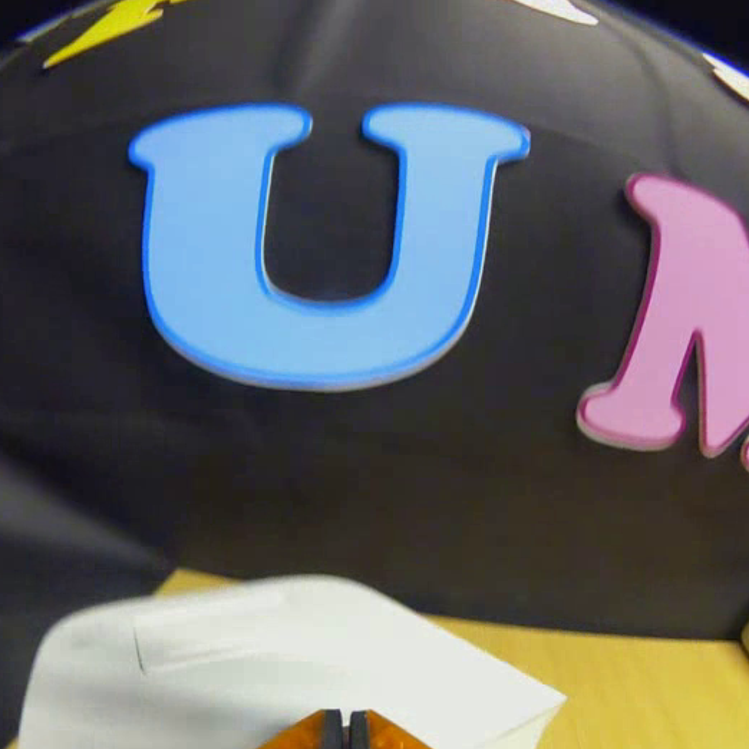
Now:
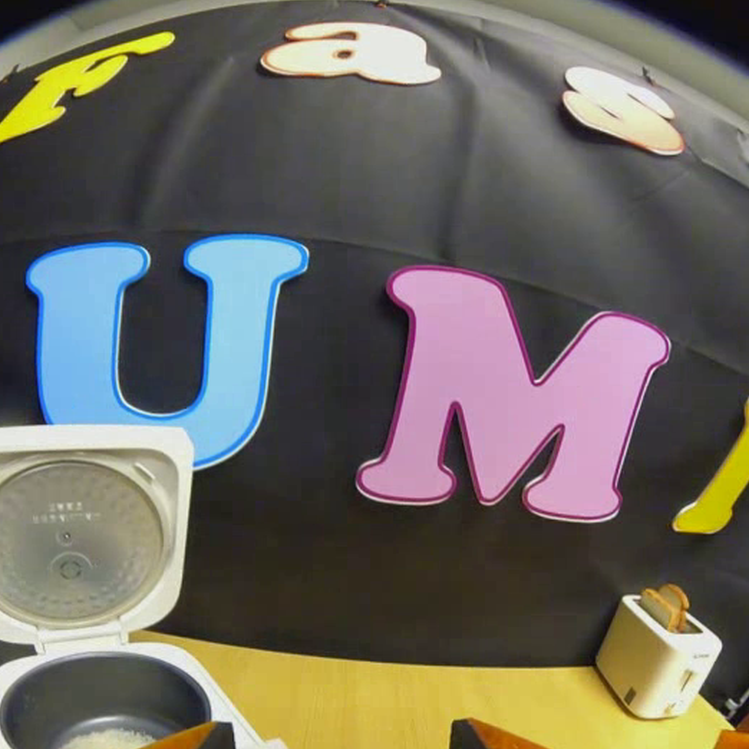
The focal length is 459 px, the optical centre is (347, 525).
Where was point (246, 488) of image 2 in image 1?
[436, 408]
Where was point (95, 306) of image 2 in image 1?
[232, 173]
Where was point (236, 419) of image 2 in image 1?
[438, 314]
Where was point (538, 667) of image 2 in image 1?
[690, 641]
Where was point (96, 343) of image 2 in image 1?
[234, 215]
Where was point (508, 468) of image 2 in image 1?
[736, 415]
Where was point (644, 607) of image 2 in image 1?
out of view
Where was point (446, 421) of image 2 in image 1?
[686, 351]
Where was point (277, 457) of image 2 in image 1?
[477, 373]
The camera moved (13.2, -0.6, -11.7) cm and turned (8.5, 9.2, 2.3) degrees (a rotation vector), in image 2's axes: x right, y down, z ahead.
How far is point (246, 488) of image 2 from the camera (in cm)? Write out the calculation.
Match in image 1: (436, 408)
Lens distortion: too large to triangulate
Estimated depth: about 53.0 cm
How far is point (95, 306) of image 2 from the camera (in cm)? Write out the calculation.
Match in image 1: (232, 173)
Lens distortion: too large to triangulate
Estimated depth: about 40.6 cm
